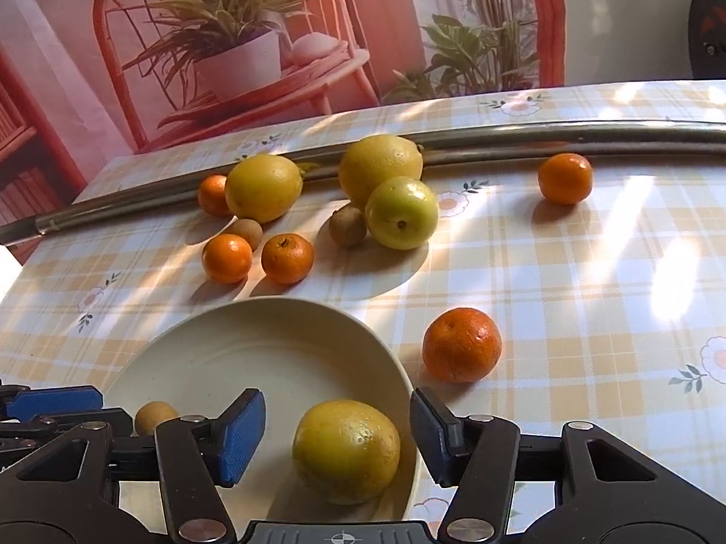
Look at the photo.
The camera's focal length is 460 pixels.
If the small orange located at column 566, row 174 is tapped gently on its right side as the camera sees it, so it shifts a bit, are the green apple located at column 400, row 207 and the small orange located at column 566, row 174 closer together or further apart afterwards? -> closer together
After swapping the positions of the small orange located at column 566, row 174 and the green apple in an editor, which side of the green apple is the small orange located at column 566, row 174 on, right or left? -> left
